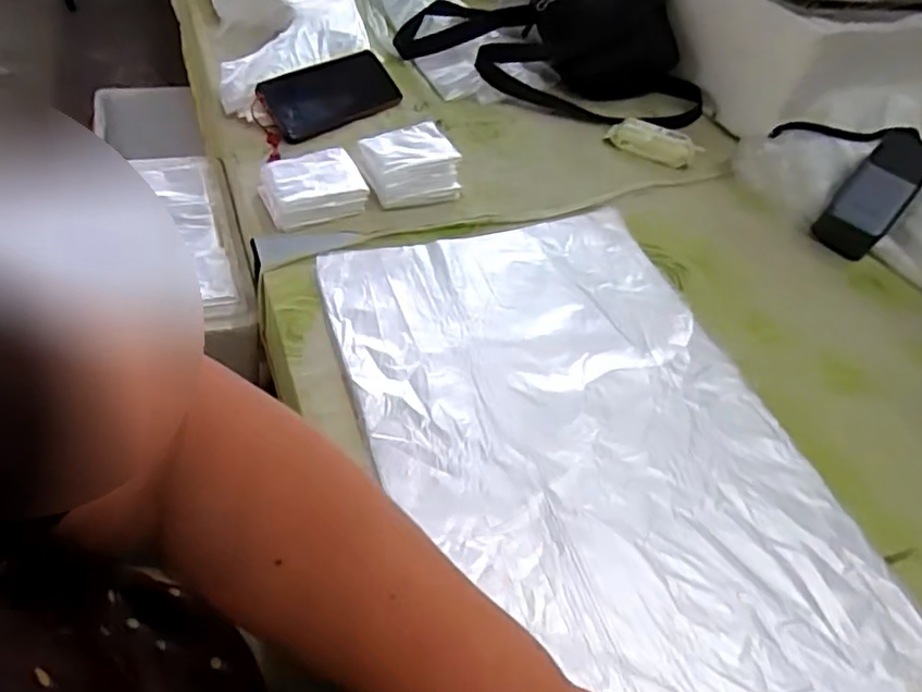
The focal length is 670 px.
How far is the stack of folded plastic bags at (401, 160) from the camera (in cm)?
66.6
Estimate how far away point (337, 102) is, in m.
0.769
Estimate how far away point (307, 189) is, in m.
0.635
